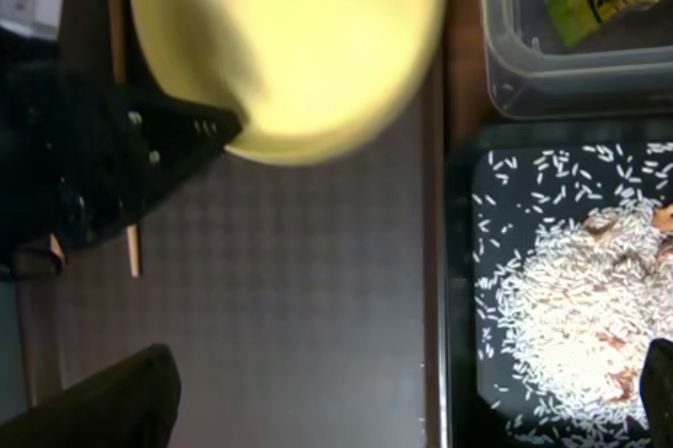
<question>From the end effector's own viewpoint, up or down to point at the round yellow plate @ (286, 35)?</question>
<answer>up</answer>
<question>Would lining up on the round yellow plate mean heading right? Return a boolean.</question>
<answer>false</answer>
<question>if the hand moves 0.12 m straight ahead, does it still fall short of the round yellow plate
Return a boolean.</question>
<answer>true</answer>
